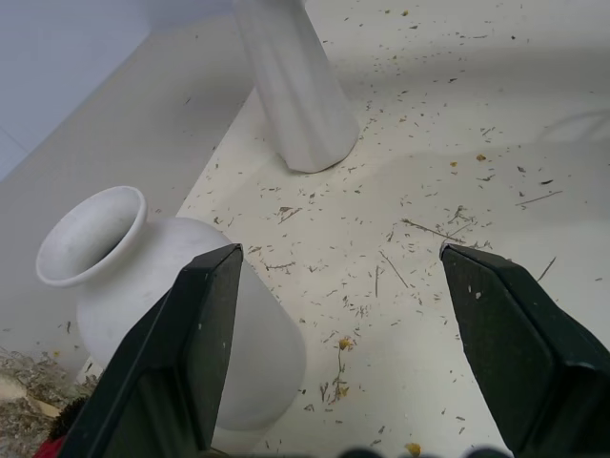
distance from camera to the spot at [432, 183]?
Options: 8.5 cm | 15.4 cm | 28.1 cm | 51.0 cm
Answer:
28.1 cm
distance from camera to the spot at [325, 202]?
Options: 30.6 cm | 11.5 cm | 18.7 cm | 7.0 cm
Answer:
30.6 cm
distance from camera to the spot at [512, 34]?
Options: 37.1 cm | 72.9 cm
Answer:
37.1 cm
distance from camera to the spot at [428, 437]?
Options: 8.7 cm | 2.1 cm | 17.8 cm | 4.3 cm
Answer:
17.8 cm
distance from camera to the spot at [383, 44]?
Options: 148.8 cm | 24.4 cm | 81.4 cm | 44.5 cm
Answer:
44.5 cm
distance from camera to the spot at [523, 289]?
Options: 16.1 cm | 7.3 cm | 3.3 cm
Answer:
7.3 cm
